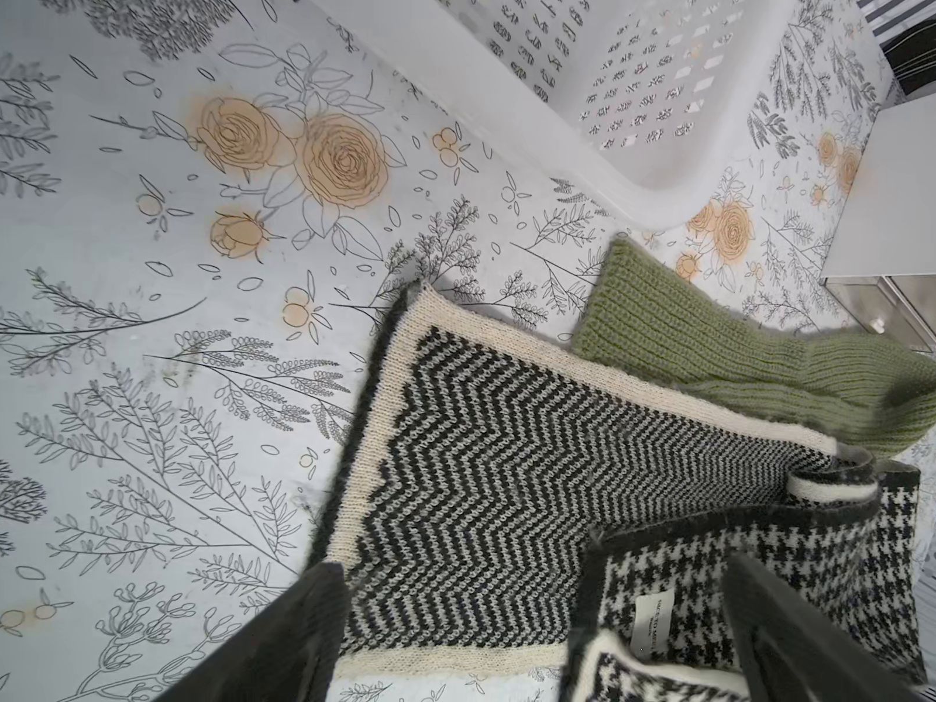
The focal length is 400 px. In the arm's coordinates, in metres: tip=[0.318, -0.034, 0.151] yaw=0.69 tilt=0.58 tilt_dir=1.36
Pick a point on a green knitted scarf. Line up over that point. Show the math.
Green knitted scarf: pixel (752, 346)
Spot straight below the gripper: (413, 422)
Offset right in the picture ~ 0.279 m
Offset up in the picture ~ 0.025 m
Picture right, in the arm's axes = (cos(yaw), sin(yaw)) = (cos(0.69), sin(0.69)) = (0.771, 0.637)
Picture up, in the arm's axes = (-sin(yaw), cos(yaw)) = (-0.637, 0.771)
Move = offset right * picture right + offset up * picture up = 0.279 * (0.771, 0.637) + 0.025 * (-0.637, 0.771) = (0.199, 0.197) m
New position = tip + move = (0.318, -0.034) + (0.199, 0.197) = (0.517, 0.163) m
Distance to move = sqrt(0.199**2 + 0.197**2) = 0.280 m
Lined up to begin with (within 0.02 m)? 0.280 >= 0.02, so no
